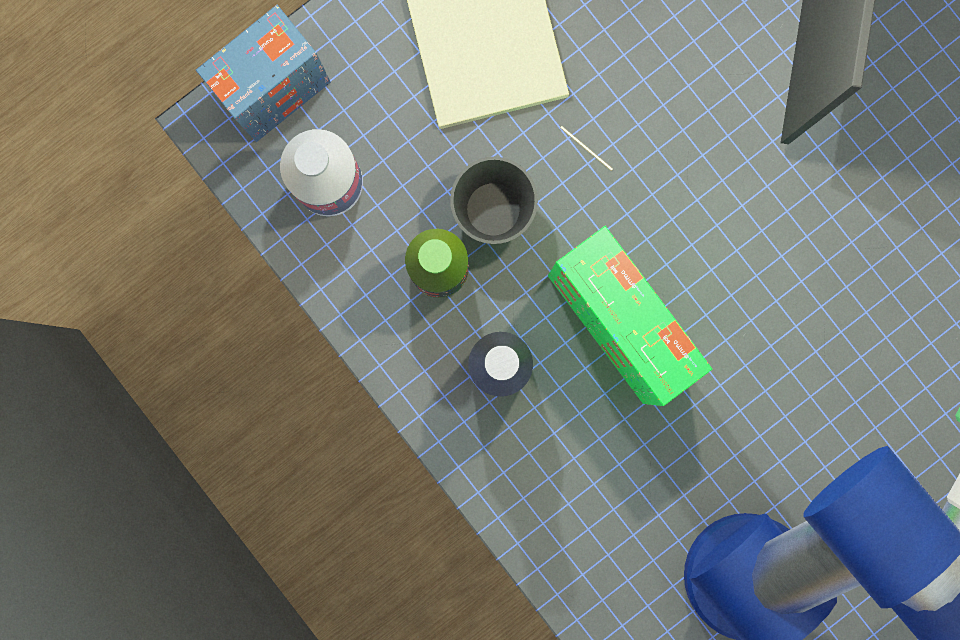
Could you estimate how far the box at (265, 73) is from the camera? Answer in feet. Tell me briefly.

That's 5.7 feet.

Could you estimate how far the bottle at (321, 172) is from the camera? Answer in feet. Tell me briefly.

That's 5.6 feet.

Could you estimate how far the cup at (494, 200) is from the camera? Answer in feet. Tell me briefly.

That's 6.2 feet.

